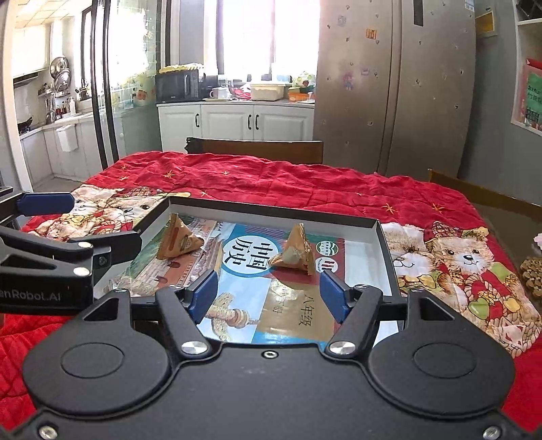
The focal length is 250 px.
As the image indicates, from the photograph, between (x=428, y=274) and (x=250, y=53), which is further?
(x=250, y=53)

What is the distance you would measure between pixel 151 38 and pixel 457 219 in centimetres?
253.9

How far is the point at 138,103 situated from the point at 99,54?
66.0 centimetres

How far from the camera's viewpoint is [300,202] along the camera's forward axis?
44.3cm

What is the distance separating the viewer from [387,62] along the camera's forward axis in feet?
3.41

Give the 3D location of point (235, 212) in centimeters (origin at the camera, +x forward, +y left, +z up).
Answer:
(36.7, 4.9, 0.1)

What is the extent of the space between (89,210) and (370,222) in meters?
0.51

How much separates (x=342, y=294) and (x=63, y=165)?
141.86 inches

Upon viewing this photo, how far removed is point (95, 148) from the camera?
205.3cm

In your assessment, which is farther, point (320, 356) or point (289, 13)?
point (289, 13)

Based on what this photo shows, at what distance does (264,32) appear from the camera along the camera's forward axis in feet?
5.98

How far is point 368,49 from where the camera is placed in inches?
40.79

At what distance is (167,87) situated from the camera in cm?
185.2

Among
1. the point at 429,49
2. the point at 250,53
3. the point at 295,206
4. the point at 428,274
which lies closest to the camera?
the point at 428,274

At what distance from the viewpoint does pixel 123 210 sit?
0.42 m

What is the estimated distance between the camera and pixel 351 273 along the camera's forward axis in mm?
287

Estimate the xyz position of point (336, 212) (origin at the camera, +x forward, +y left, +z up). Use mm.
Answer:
(418, -114, 0)

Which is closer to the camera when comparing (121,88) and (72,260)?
(72,260)

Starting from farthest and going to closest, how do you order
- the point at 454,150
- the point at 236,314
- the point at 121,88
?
the point at 121,88, the point at 454,150, the point at 236,314

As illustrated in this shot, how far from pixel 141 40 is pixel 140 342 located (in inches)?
97.38

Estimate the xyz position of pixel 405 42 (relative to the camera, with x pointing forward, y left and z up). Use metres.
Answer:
(0.946, -0.713, 0.891)

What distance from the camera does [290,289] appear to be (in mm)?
268

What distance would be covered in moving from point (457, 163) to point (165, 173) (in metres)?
1.48
